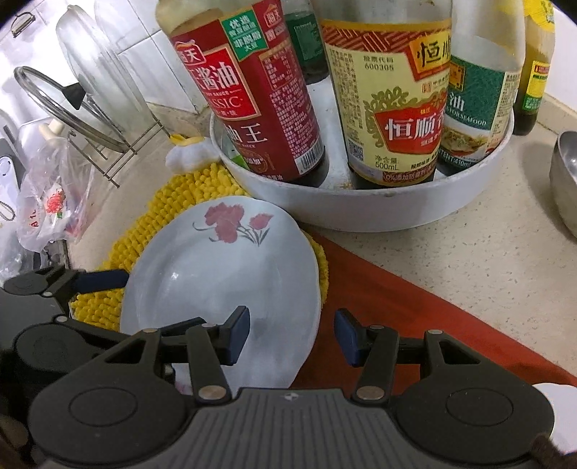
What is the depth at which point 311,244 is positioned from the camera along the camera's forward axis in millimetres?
173

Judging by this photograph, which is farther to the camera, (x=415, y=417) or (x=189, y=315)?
(x=189, y=315)

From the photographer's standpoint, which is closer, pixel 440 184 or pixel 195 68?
pixel 195 68

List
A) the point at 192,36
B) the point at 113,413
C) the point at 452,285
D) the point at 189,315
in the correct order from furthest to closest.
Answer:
the point at 189,315 > the point at 452,285 > the point at 192,36 > the point at 113,413

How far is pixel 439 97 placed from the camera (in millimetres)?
98

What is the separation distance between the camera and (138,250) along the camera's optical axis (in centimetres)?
24.9

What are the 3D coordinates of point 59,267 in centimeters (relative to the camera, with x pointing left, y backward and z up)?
(20.4, -17.4, -1.5)

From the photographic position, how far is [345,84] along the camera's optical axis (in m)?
0.106

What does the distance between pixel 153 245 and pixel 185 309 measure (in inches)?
2.87

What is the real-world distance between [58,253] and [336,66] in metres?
0.479

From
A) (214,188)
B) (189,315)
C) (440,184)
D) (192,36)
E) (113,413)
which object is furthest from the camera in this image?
(214,188)

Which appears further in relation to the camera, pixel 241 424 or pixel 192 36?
pixel 192 36

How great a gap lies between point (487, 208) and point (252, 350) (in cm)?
21.3

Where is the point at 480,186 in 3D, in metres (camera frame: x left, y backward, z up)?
(-0.140, -0.158, 0.047)

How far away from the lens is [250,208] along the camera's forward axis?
0.674 feet

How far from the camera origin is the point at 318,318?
15.1cm

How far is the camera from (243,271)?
19.3 cm

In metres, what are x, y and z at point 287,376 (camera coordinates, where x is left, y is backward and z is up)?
(0.001, -0.141, -0.071)

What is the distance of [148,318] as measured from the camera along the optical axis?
19.9cm

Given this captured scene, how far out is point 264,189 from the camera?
0.610ft

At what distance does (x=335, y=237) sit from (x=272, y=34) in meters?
0.148

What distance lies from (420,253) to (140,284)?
9.08 inches

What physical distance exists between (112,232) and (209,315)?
230 millimetres
